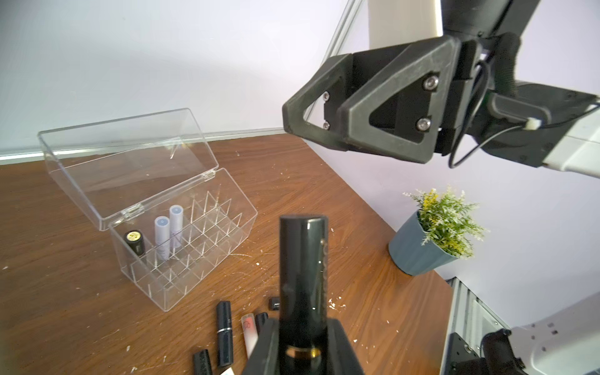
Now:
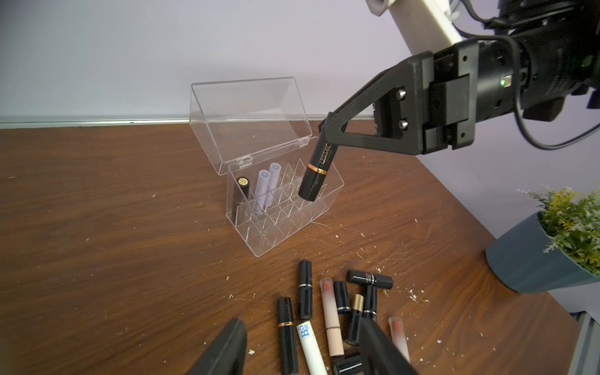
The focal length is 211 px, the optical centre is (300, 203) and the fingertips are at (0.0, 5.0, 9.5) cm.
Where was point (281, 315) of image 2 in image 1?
[197, 372]
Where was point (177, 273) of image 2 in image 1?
[52, 364]
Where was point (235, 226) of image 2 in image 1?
[135, 281]
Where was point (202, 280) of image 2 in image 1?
[92, 362]
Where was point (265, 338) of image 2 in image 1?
out of view
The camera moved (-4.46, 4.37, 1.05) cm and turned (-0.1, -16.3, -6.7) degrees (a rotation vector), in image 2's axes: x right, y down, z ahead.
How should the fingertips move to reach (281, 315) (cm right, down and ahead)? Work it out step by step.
Same point in image 1: (197, 372)
Lens distortion: small
With the camera's turn undone = (197, 372) rotated by (0.1, 16.3, 6.7) degrees = (247, 346)
Shift in x = 247 - 281 = -34 px
Pixels from centre = 247 - 300 = -53 px
Depth = (focal length * move right - pixels from centre * move ahead) / shift = (211 * (-4.46) - (-53) * 1.05) / (-34) = (-941.06 - (-55.65)) / (-34) = -885.41 / (-34) = 26.0 cm
Right of the camera: about -2.3 cm
Down from the camera: about 12.8 cm
From the fingertips = (right, down, depth) - fingertips = (-2.3, 12.8, 26.0) - (0.0, 5.0, 9.5) = (-2.3, 7.8, 16.5) cm
Between the fingers? no
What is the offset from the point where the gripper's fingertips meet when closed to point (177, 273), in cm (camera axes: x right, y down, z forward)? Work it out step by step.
Same point in image 1: (52, 364)
Lens distortion: small, but non-square pixels can throw off triangulation
Depth by eye: about 27.4 cm
Right of the camera: about -16.0 cm
Down from the camera: about 8.4 cm
From the fingertips = (right, down, depth) - fingertips = (-16.0, 8.4, 27.4) - (0.0, 5.0, 9.5) = (-16.0, 3.4, 17.9) cm
Between the fingers? no
